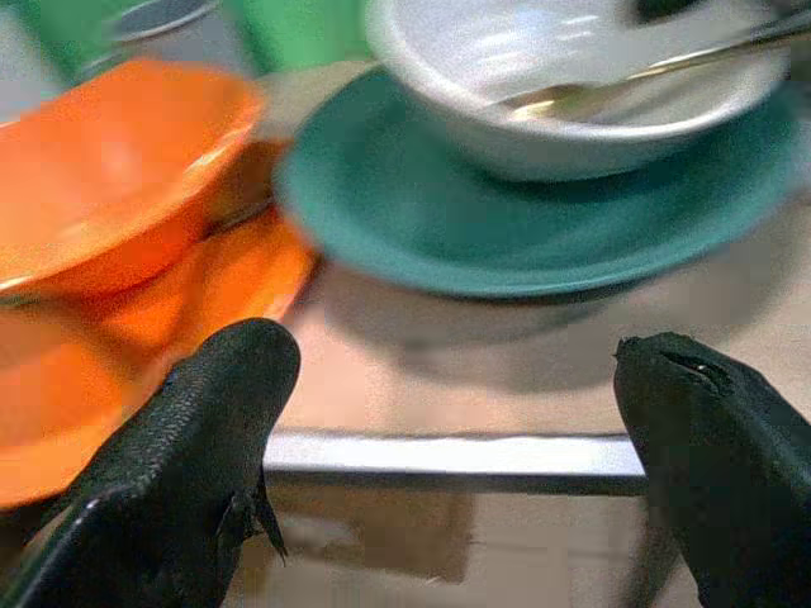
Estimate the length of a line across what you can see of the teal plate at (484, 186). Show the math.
Physical span ≈ 20.5 cm
Endpoints: (278, 175), (780, 203)
Span in pixels = √((780 − 278)² + (203 − 175)²) = 503 px
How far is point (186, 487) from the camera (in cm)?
6.2
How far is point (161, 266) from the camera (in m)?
0.257
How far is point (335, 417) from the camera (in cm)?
19.7
